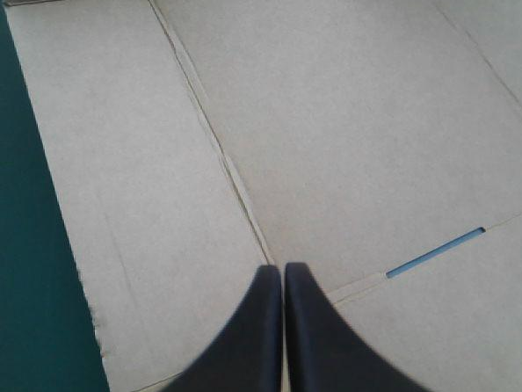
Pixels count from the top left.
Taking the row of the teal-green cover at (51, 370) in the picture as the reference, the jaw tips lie above it.
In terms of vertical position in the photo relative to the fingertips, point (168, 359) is further down.
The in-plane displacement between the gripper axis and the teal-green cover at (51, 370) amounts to 13 cm left and 12 cm down.
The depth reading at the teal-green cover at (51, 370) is 25 cm.
